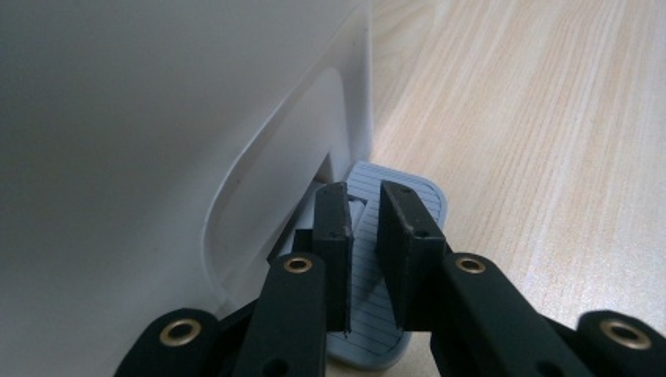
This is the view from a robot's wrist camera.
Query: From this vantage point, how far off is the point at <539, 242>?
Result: 12 centimeters
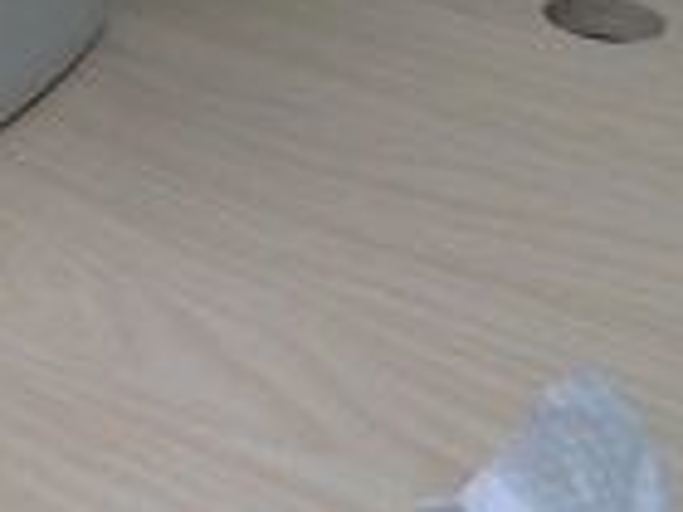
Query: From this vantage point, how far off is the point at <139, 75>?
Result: 39 centimeters
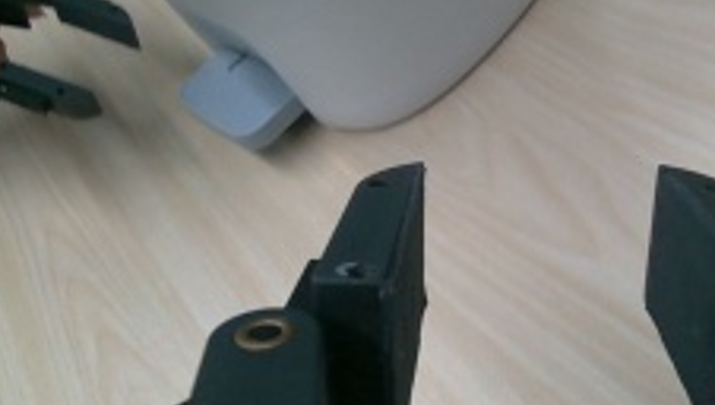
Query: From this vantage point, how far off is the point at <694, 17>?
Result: 28 centimeters
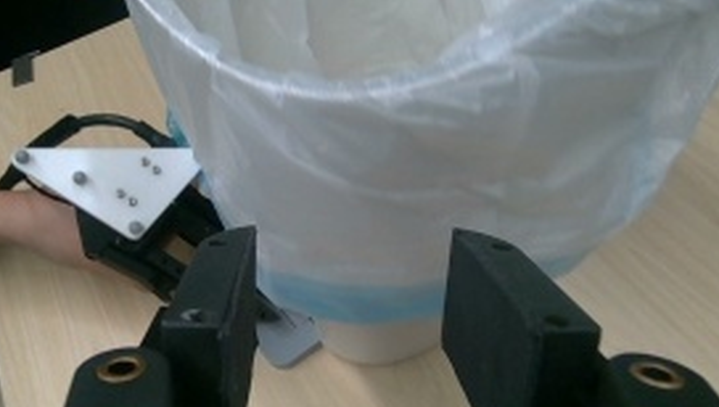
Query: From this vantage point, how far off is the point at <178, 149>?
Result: 29 centimeters
